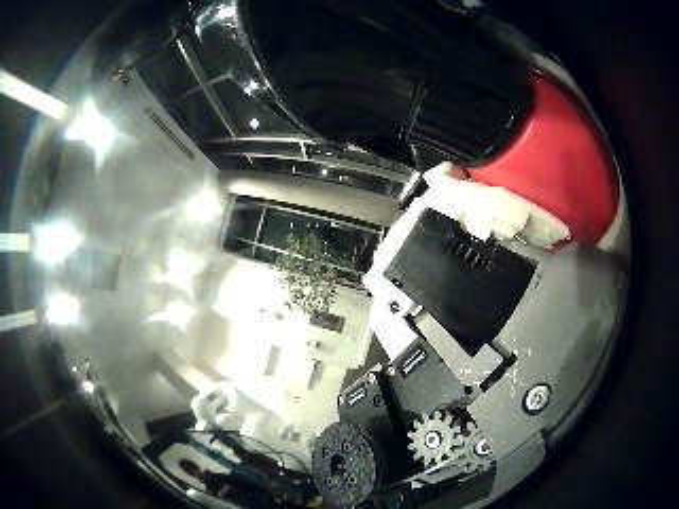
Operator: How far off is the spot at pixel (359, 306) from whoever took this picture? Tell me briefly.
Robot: Estimated at 11.2 feet.
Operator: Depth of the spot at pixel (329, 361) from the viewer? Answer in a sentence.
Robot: The spot at pixel (329, 361) sits about 10.2 feet away.
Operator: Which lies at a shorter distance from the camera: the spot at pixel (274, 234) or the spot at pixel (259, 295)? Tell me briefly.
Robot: Closer: the spot at pixel (259, 295)
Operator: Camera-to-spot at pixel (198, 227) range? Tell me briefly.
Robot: Maybe 9.7 feet.
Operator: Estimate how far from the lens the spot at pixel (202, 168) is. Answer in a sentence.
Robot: It's 8.7 feet away.
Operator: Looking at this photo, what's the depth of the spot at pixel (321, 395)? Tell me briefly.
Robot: Around 9.5 feet.
